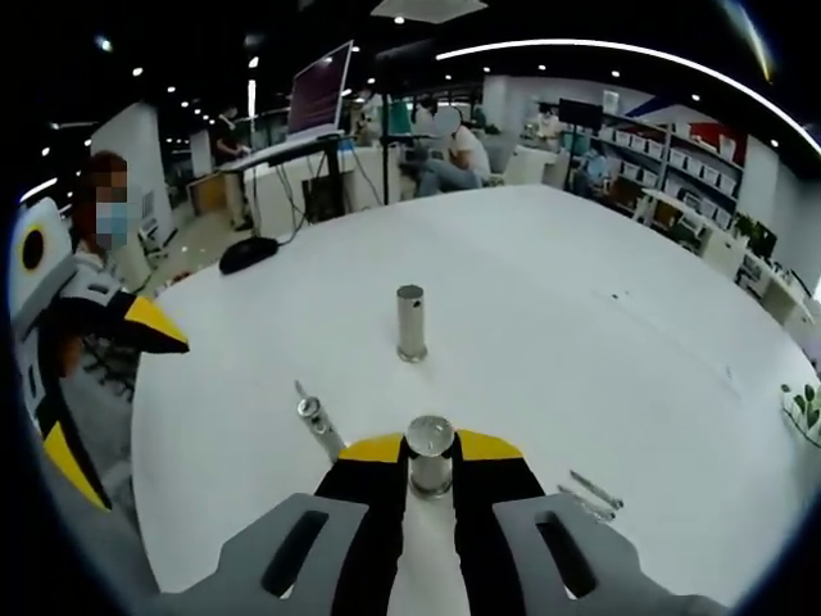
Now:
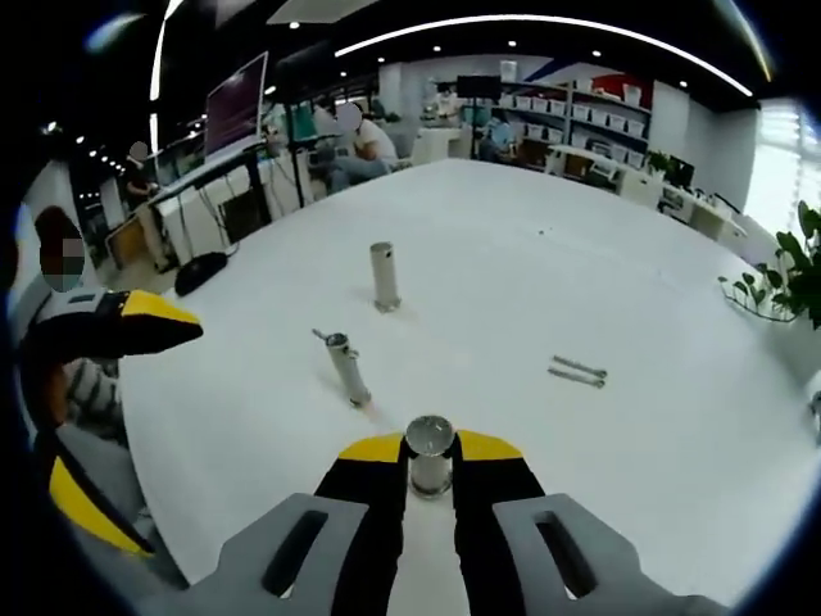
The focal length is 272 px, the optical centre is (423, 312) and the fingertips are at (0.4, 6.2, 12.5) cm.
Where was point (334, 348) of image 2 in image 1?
[305, 417]
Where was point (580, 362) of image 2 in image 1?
[598, 483]
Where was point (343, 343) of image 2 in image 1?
[315, 412]
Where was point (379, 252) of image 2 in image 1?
[406, 299]
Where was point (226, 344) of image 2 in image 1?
[243, 344]
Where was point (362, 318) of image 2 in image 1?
[379, 361]
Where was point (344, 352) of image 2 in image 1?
[313, 423]
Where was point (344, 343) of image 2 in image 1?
[316, 412]
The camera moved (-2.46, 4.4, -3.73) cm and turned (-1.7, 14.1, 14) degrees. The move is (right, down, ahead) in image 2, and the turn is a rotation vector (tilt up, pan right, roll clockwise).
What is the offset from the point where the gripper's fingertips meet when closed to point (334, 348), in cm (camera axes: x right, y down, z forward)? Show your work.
Same point in image 1: (305, 417)
Lens distortion: too large to triangulate
Depth by eye ~ 14.3 cm
Right of the camera ~ -4.9 cm
Down from the camera ~ 2.0 cm
From the fingertips = (right, down, depth) - fingertips = (-4.9, 2.0, 14.3) - (0.4, 6.2, 12.5) = (-5.3, -4.2, 1.8) cm
Would the fingertips close on that exact spot? no
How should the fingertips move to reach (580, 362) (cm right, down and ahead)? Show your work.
Same point in image 1: (598, 483)
Lens distortion: too large to triangulate
Depth by eye ~ 20.4 cm
Right of the camera ~ 13.5 cm
Down from the camera ~ 4.3 cm
From the fingertips = (right, down, depth) - fingertips = (13.5, 4.3, 20.4) - (0.4, 6.2, 12.5) = (13.1, -1.9, 7.9) cm
Would the fingertips close on that exact spot? no
